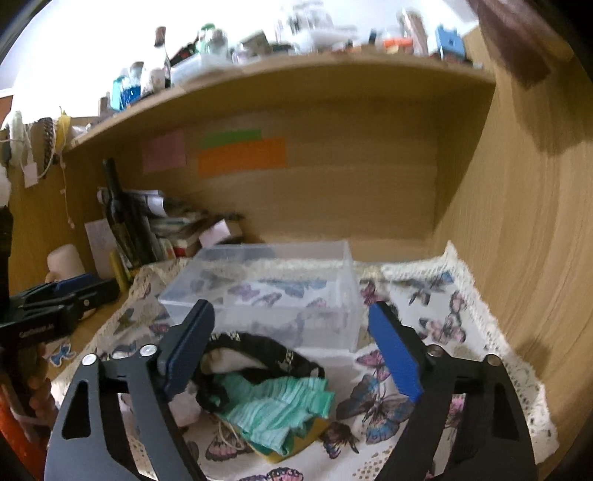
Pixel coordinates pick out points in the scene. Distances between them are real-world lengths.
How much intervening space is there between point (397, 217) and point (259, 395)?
0.423m

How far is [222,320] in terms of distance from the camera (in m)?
0.261

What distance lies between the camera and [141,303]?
0.354 m

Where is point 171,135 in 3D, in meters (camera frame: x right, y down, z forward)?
(-0.284, -0.263, 0.446)

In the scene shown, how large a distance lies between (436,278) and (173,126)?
0.611m

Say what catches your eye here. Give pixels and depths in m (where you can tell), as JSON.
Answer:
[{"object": "butterfly cloth", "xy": [437, 307], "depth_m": 0.277}, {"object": "black band", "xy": [259, 351]}, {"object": "clear bin", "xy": [267, 289]}, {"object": "green pleated cloth", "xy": [281, 403], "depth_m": 0.149}]

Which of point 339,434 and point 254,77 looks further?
point 254,77

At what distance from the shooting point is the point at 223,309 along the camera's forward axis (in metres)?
0.250

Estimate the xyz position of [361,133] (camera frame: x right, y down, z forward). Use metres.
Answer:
(0.137, -0.219, 0.393)

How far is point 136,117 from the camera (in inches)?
9.87

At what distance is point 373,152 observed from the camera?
404mm

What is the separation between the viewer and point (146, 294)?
37.9cm

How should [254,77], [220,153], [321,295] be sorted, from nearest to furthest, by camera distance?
[254,77]
[321,295]
[220,153]

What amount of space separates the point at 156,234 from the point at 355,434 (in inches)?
18.39

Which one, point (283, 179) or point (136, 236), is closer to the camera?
point (136, 236)

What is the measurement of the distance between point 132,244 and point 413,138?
58.9 centimetres

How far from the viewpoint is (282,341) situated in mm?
267

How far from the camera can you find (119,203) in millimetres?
343
